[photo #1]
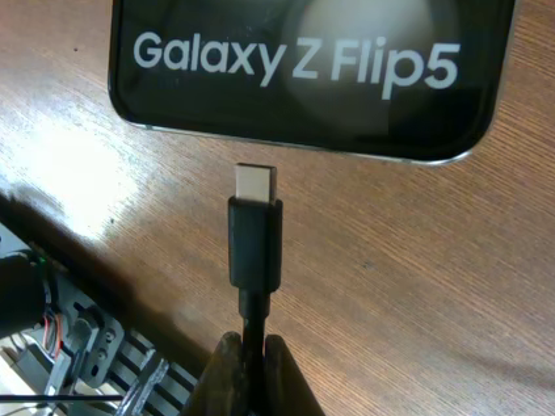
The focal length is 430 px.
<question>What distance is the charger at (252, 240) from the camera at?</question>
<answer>8.5 cm.</answer>
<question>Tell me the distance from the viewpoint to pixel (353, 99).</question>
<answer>7.0 cm.</answer>
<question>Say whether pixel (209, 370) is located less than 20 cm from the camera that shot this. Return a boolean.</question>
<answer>True</answer>
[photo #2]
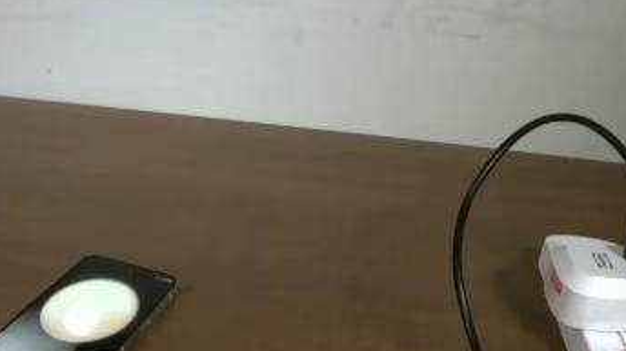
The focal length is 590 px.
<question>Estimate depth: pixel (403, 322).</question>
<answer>36.9 cm.</answer>
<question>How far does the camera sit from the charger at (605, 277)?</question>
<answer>32.9 cm.</answer>
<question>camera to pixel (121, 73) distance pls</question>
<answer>62.7 cm.</answer>
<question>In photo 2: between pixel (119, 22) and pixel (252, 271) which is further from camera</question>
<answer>Pixel (119, 22).</answer>
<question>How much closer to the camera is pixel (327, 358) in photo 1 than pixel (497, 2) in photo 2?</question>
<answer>25.5 cm.</answer>
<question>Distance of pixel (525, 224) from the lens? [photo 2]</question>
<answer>48.8 cm.</answer>
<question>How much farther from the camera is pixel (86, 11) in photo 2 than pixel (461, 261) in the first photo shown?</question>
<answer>33.5 cm.</answer>
